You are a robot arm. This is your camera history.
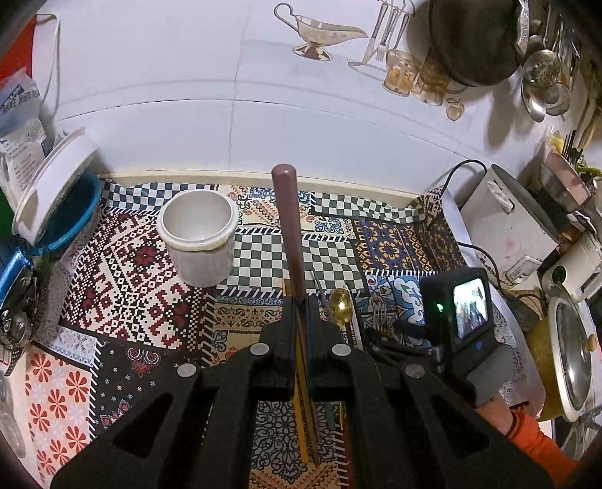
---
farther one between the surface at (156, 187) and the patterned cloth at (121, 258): the surface at (156, 187)
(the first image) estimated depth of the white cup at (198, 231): 26.7 cm
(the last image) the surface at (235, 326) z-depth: 25.7 cm
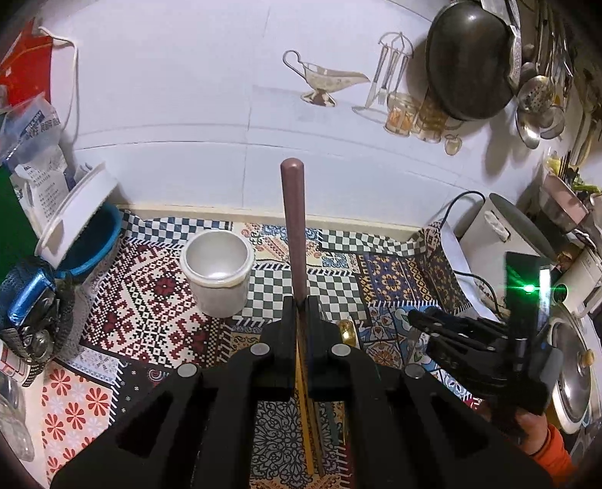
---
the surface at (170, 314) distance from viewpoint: 28.8 cm
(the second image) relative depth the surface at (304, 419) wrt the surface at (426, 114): -10.0 cm
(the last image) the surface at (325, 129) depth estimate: 34.1 cm
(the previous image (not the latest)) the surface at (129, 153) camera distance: 30.7 cm
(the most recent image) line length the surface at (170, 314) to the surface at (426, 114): 52.2 cm
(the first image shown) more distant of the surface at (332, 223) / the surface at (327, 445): the surface at (332, 223)
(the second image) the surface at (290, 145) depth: 35.5 cm
